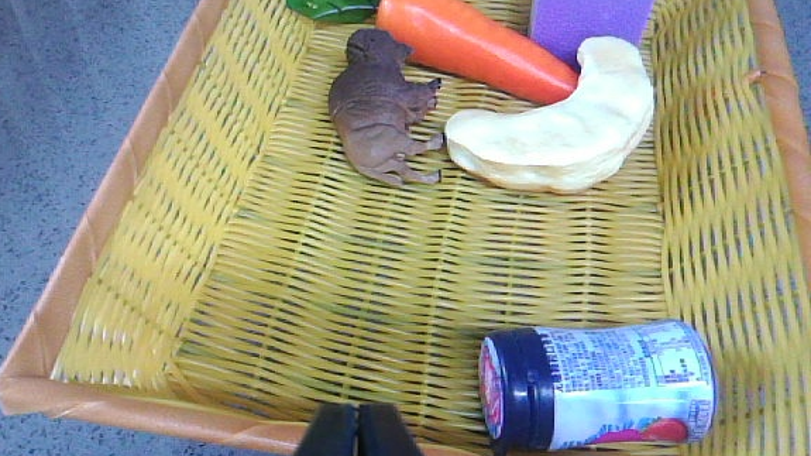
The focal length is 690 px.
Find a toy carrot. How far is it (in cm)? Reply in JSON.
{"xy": [452, 37], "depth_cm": 39.0}
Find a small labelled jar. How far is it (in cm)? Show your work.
Pixel: (559, 387)
Endpoints: (593, 330), (602, 442)
Span in pixels = sqrt((602 - 593)^2 + (442 - 330)^2) = 112 px
Actual span ≈ 4.3 cm
Distance from the camera = focal length * actual span / span in pixels = 690 * 4.3 / 112 = 26.5 cm
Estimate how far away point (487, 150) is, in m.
0.348
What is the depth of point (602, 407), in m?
0.255
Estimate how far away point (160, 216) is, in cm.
29.7
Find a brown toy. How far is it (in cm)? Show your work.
Pixel: (374, 103)
Endpoints: (329, 108), (436, 104)
Span in pixels = sqrt((436 - 329)^2 + (108 - 104)^2) = 107 px
Actual span ≈ 6.0 cm
Distance from the camera = focal length * actual span / span in pixels = 690 * 6.0 / 107 = 38.7 cm
